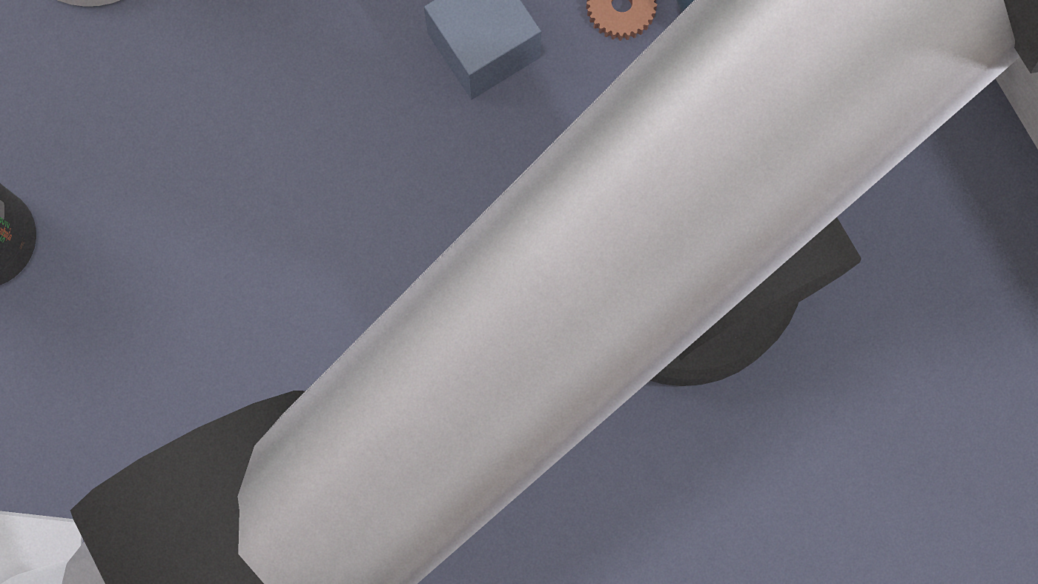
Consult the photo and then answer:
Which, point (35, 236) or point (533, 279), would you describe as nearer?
point (533, 279)

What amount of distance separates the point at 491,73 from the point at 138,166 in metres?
0.19

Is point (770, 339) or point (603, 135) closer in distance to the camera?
point (603, 135)

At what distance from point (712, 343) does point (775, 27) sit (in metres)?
0.30

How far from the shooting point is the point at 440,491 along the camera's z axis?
18.04 inches

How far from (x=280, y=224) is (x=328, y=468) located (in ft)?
1.25

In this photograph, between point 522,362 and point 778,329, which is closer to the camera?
point 522,362

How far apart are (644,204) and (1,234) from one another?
1.495ft

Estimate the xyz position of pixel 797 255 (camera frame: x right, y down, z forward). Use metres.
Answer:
(0.111, -0.015, 0.643)

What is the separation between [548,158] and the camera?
1.426 ft

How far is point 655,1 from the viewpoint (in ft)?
2.78

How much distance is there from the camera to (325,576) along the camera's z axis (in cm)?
47.8

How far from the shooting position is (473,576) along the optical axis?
799 millimetres

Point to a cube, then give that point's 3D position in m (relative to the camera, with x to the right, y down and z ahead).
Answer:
(483, 39), at (-0.017, -0.125, 0.802)

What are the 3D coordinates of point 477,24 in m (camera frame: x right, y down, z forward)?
(-0.021, -0.133, 0.804)

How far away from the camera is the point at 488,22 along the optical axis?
80.4cm

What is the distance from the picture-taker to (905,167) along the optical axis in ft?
2.74

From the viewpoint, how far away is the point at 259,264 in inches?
32.49
